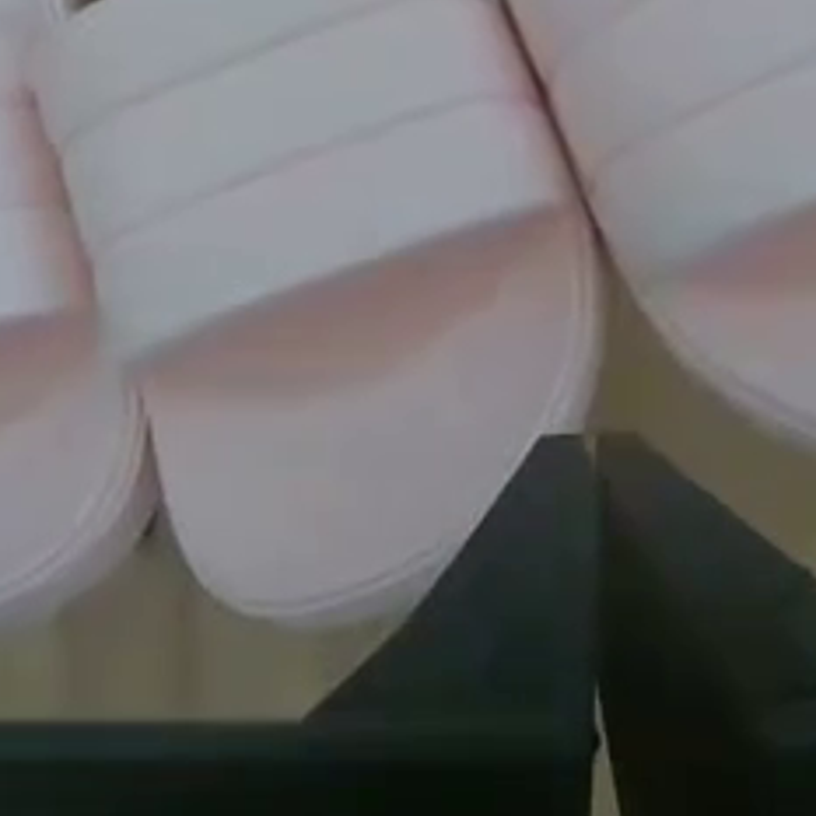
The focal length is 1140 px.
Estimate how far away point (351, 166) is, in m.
0.211
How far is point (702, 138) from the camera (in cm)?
19.9
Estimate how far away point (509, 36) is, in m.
0.225
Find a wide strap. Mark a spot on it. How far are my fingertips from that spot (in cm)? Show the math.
Where the fingertips would meet: pixel (597, 472), depth ≈ 10.9 cm
Wide strap: pixel (299, 127), depth ≈ 21.3 cm
Forward = object depth − fingertip depth = 21.3 − 10.9 = 10.4 cm
Right of the fingertips ≈ -4.6 cm
Down from the fingertips ≈ -4.7 cm
Distance = √(forward² + right² + down²) = √(10.4² + (-4.6)² + (-4.7)²) = 12.3 cm
